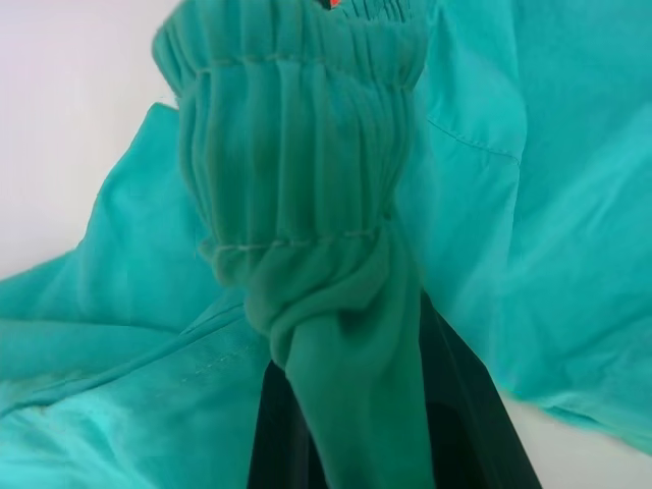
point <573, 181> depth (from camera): 13 cm
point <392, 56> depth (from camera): 7 cm
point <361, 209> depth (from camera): 6 cm
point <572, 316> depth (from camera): 14 cm
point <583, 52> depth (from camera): 12 cm
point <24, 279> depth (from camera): 18 cm
